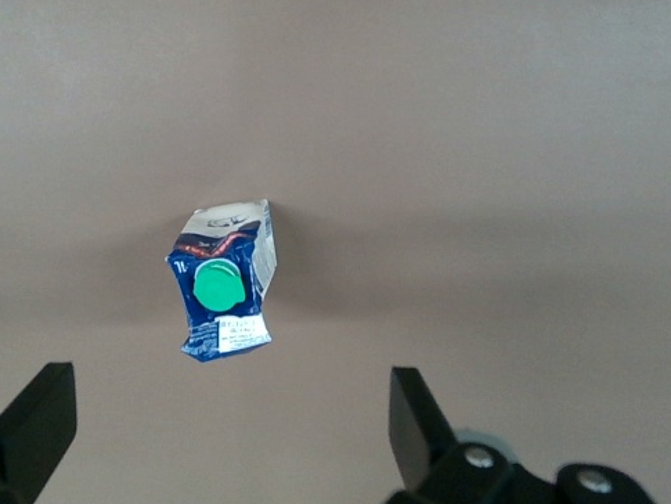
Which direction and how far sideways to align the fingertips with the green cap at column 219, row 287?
Left by 23 mm.
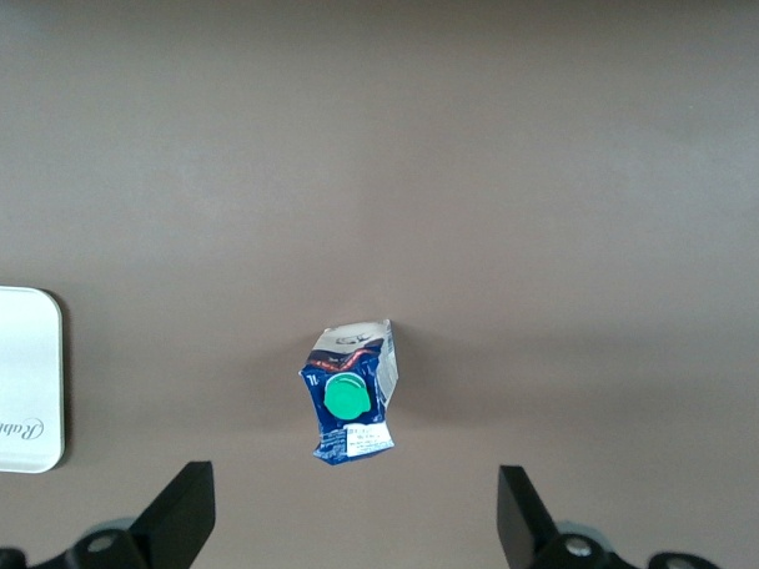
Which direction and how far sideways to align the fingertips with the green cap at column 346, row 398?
Left by 21 mm.
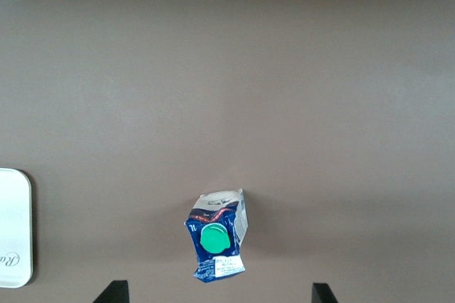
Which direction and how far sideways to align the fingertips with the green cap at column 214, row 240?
Left by 21 mm.
